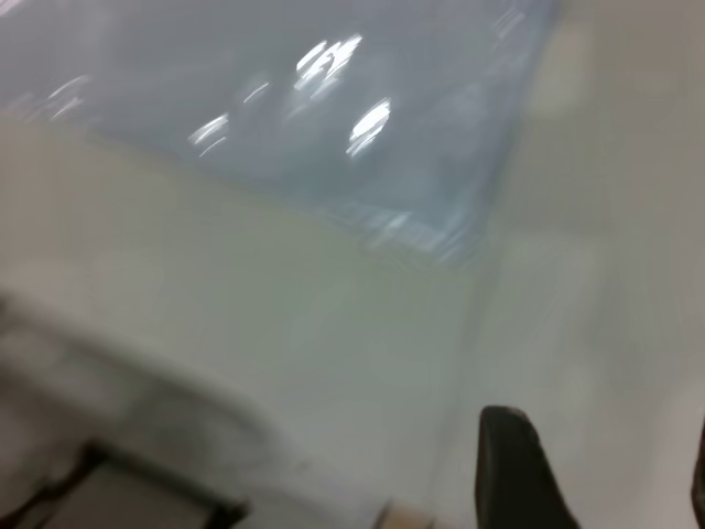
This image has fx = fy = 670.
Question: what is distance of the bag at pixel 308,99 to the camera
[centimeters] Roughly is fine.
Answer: 36 centimeters

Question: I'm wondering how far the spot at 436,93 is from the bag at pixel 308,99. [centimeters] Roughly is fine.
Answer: 7 centimeters

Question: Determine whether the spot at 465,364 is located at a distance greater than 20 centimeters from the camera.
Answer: Yes

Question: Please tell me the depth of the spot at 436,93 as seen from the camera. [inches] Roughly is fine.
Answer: 13 inches

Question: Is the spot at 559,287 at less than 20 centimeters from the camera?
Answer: No

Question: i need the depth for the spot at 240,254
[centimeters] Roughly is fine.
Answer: 40 centimeters

